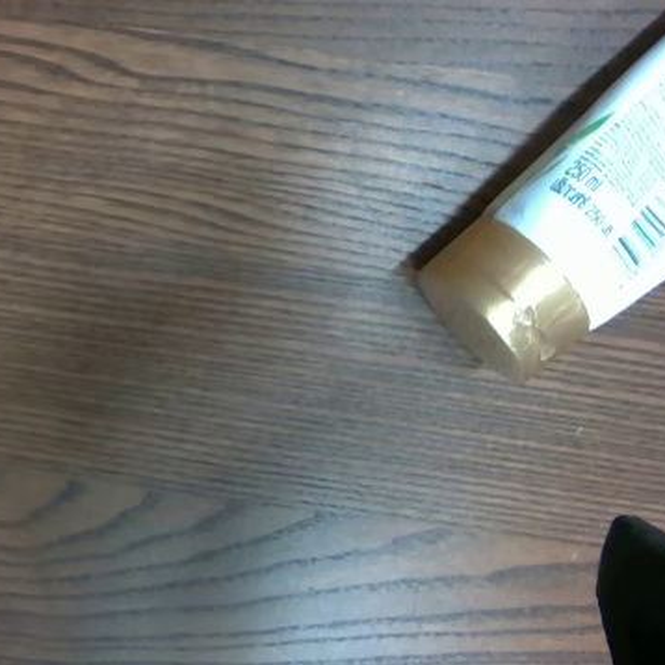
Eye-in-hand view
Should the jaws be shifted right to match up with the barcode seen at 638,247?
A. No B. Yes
B.
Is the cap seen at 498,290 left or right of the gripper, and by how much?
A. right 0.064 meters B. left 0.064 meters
A.
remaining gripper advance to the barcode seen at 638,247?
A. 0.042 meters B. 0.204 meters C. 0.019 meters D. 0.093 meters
D.
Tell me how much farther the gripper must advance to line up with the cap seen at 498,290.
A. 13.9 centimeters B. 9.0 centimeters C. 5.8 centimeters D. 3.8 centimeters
B.
